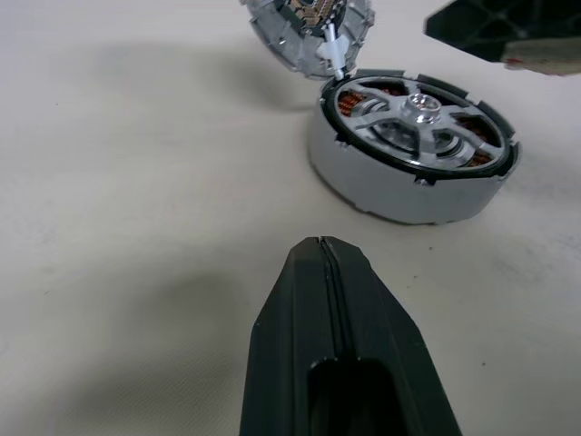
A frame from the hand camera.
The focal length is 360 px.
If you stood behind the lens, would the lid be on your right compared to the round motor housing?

no

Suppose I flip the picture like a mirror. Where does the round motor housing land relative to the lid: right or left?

left

